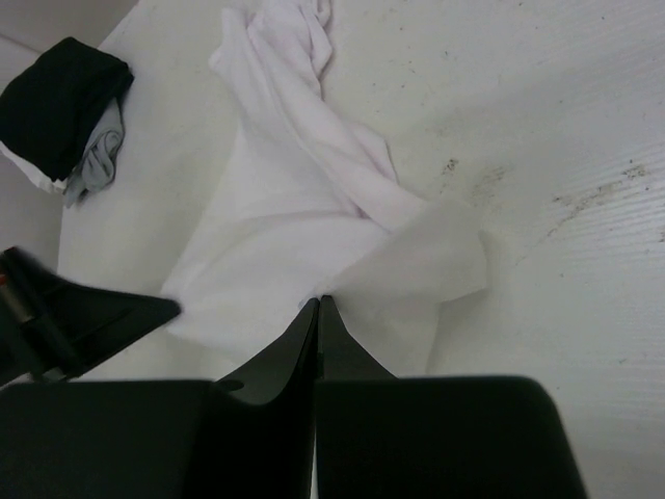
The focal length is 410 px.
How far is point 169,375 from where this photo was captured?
0.437 metres

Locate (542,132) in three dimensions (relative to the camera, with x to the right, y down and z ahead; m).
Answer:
(0.117, -0.068, 0.228)

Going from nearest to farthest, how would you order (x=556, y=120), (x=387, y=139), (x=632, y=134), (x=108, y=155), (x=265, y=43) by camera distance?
(x=632, y=134) → (x=556, y=120) → (x=387, y=139) → (x=265, y=43) → (x=108, y=155)

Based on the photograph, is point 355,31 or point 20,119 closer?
point 355,31

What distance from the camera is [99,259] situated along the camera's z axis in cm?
59.6

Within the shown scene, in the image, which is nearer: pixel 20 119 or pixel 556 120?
pixel 556 120

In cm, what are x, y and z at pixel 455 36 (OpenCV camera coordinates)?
(8.1, -14.5, 27.1)

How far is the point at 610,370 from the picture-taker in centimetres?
19.5

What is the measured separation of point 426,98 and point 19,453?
290 millimetres

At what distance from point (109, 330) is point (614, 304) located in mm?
323

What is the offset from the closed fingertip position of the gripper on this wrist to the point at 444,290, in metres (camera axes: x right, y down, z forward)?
(0.067, 0.002, 0.080)

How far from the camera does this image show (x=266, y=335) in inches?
12.47

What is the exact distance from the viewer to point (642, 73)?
0.663 feet

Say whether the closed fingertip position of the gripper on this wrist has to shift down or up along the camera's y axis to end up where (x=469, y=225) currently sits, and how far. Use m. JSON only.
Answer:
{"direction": "up", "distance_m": 0.036}

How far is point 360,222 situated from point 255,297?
0.348 ft

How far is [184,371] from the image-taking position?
419 mm

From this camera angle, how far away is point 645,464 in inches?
7.17

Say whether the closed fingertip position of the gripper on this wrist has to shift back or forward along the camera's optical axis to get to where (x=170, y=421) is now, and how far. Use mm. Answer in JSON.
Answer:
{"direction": "back", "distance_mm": 117}

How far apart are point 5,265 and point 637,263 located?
1.223 feet

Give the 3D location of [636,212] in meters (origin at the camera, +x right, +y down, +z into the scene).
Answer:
(0.147, -0.020, 0.196)

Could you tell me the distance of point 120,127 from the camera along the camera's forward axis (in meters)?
0.592

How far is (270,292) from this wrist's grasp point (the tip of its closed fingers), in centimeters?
17.3

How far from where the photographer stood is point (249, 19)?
38.6cm

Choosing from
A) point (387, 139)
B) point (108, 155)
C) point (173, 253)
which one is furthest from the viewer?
point (108, 155)

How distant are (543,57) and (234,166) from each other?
10.19 inches

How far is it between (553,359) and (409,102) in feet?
0.620

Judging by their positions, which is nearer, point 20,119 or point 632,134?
point 632,134
